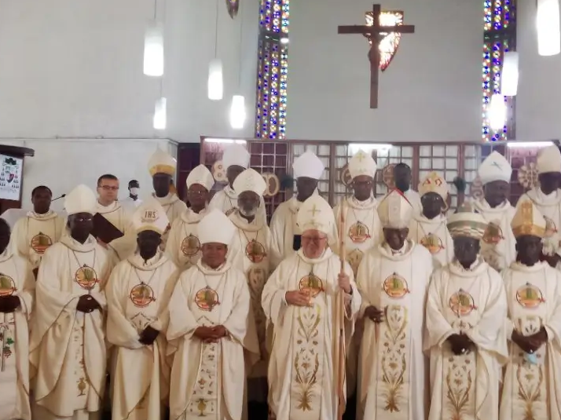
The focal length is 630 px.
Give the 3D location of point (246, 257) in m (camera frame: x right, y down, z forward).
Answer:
(-0.32, 0.46, 6.10)

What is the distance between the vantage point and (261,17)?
17677mm

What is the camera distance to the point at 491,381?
4.63 meters

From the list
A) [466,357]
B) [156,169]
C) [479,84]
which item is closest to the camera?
[466,357]

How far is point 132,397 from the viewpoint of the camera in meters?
5.18

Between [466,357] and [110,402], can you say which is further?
[110,402]

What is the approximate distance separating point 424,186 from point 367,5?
1224cm

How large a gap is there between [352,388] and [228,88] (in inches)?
434

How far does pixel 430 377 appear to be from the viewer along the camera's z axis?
485cm

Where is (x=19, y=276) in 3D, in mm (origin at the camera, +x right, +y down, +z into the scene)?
(-2096, 535, 5230)

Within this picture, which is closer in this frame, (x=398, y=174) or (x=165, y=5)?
(x=398, y=174)

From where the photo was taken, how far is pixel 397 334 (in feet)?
16.3

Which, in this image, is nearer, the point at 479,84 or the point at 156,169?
the point at 156,169

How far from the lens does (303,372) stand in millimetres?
5003

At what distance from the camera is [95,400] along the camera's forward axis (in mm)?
5278

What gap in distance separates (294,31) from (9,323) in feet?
45.6

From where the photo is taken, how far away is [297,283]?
5.14 meters

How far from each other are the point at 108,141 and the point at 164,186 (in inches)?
216

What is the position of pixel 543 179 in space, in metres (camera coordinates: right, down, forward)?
(2.69, -0.31, 6.33)

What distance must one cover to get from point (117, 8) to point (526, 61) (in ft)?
30.6

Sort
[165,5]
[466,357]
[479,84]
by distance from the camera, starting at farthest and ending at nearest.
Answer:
[479,84] → [165,5] → [466,357]

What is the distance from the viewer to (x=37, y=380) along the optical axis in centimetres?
527

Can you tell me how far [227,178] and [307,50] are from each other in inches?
419
